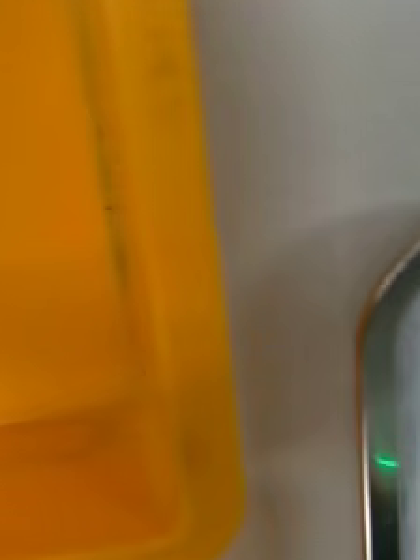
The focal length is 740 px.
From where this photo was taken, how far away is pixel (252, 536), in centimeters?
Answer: The depth is 27.2 cm.
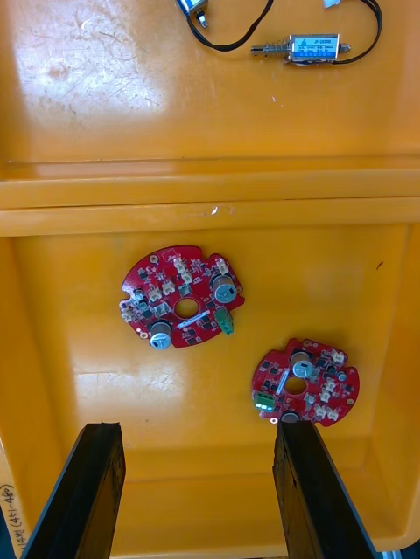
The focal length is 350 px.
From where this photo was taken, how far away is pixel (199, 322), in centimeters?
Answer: The depth is 27.8 cm.
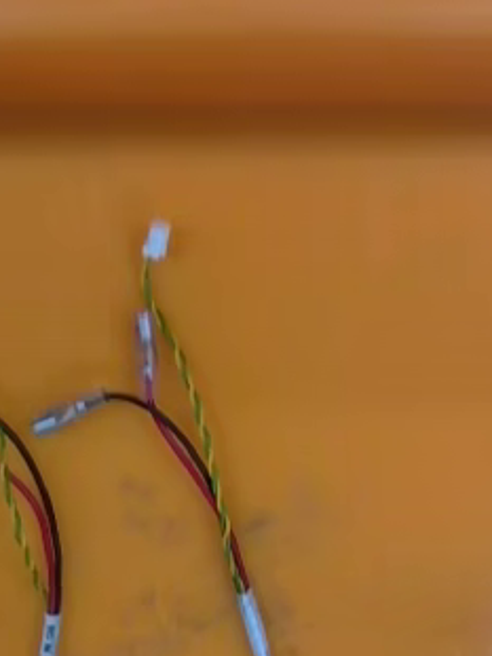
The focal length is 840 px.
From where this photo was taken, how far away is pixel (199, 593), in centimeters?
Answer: The depth is 23.1 cm.
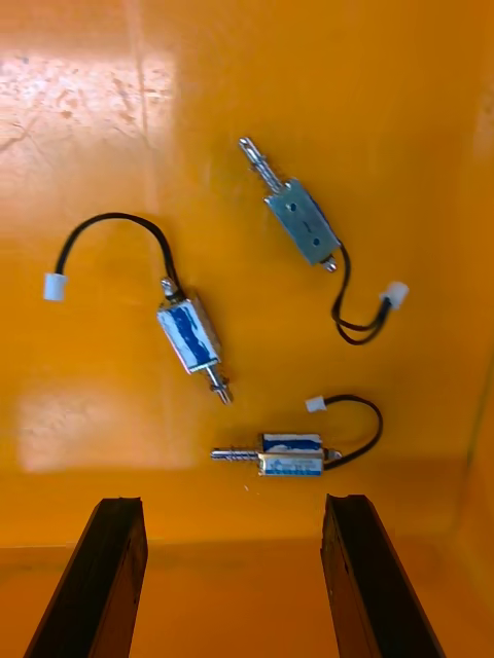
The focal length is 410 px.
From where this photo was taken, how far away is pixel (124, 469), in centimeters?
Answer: The depth is 20.2 cm.
